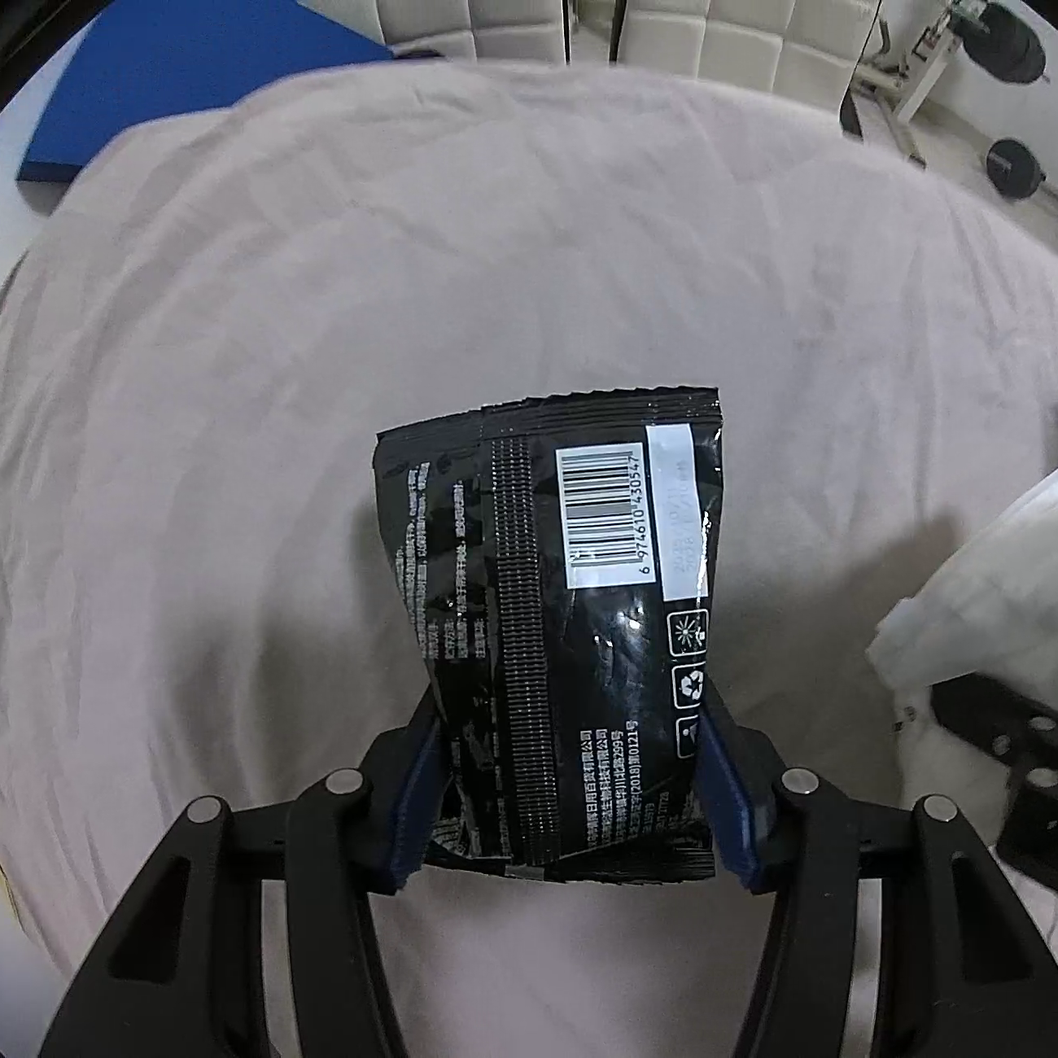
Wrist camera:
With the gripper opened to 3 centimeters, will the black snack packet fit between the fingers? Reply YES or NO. NO
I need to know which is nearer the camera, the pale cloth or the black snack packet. For the pale cloth versus the black snack packet, closer to the camera is the black snack packet.
